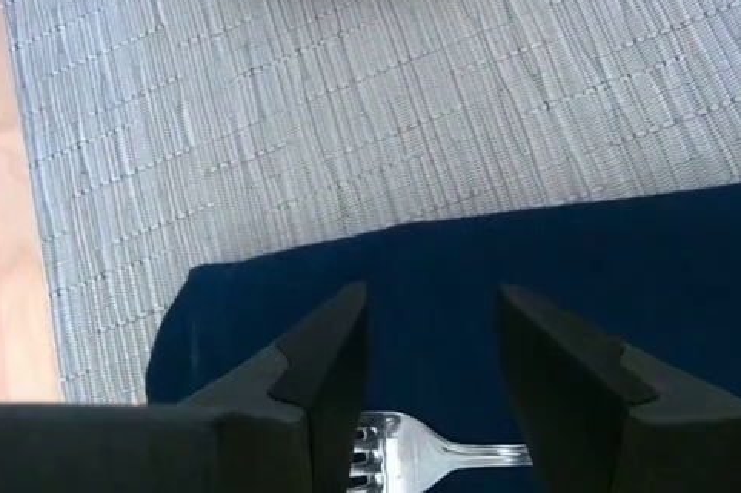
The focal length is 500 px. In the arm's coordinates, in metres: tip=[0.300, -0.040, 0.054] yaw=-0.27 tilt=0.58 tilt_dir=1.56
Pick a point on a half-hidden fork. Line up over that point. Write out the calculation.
Half-hidden fork: pixel (423, 449)
Going straight down, the gripper lands at: (448, 314)
Error right in the picture: about -0.009 m
Error up in the picture: about -0.042 m
Picture right, in the arm's axes = (cos(yaw), sin(yaw)) = (cos(-0.27), sin(-0.27)) = (0.964, -0.267)
Picture up, in the arm's axes = (-sin(yaw), cos(yaw)) = (0.267, 0.964)
Move = error right * picture right + error up * picture up = -0.009 * (0.964, -0.267) + (-0.042) * (0.267, 0.964) = (-0.020, -0.038) m
New position = tip + move = (0.300, -0.040) + (-0.020, -0.038) = (0.280, -0.078) m
Distance to move = sqrt((-0.020)^2 + (-0.038)^2) = 0.043 m
Already lined up (within 0.02 m)? 0.043 >= 0.02, so no
